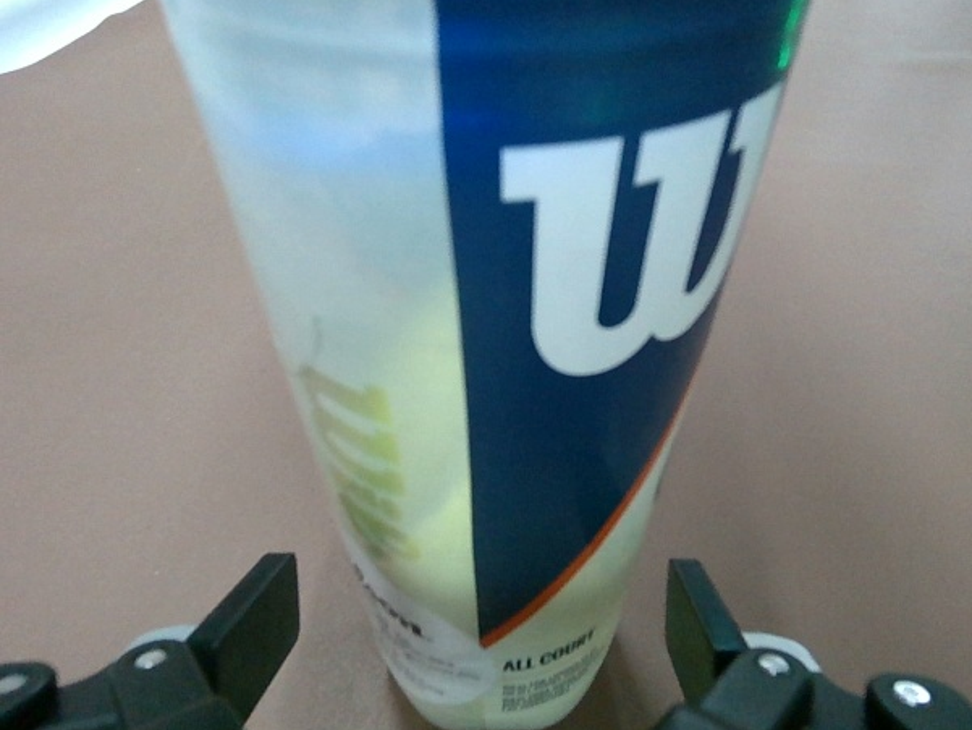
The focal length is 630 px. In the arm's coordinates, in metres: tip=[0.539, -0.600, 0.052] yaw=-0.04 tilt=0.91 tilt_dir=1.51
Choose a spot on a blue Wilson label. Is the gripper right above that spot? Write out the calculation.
Blue Wilson label: at (608, 102)
Spot straight below the gripper: (489, 674)
Gap right in the image ≈ 0.016 m
Gap up in the image ≈ -0.024 m (measured parallel to the ground, though from here the point appears above the landing spot)
Image right, in the arm's axes = (cos(yaw), sin(yaw)) = (cos(-0.04), sin(-0.04)) = (0.999, -0.040)
Image up, in the arm's axes = (-sin(yaw), cos(yaw)) = (0.040, 0.999)
Move = gap right × image right + gap up × image up = 0.016 × (0.999, -0.040) + (-0.024) × (0.040, 0.999) = (0.015, -0.025) m
Goal = tip + move = (0.539, -0.600) + (0.015, -0.025) = (0.554, -0.625) m
Length of the move = √(0.015² + (-0.025)²) = 0.029 m
Lined up (within 0.02 m)? 0.029 ≥ 0.02, so no
